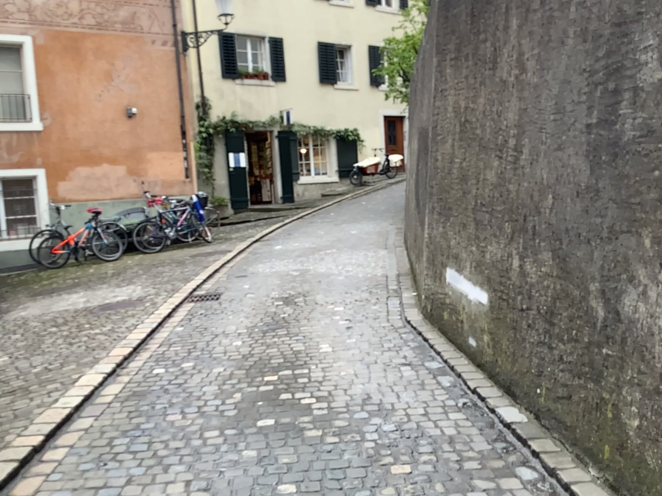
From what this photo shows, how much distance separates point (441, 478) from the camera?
123 inches

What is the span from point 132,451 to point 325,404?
1.12 meters

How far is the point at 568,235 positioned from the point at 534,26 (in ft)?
3.93

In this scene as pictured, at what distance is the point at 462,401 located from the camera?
4040 millimetres

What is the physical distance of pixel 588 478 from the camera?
116 inches

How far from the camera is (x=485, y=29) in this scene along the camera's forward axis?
14.7ft

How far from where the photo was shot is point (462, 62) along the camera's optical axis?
16.3 feet

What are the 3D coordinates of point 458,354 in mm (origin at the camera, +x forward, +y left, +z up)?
(4822, -878, -738)

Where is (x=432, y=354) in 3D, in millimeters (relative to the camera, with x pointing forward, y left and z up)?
(4932, -711, -754)

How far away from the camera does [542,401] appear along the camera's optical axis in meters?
3.52

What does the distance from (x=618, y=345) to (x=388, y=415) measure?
57.9 inches

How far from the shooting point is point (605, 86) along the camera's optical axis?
298 centimetres

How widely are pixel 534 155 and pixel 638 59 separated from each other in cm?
96

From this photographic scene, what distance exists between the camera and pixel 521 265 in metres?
3.80

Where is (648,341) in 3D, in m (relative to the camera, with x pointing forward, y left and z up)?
(2.62, -1.18, -0.35)

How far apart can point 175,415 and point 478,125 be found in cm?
260

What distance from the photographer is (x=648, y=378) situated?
2.61m
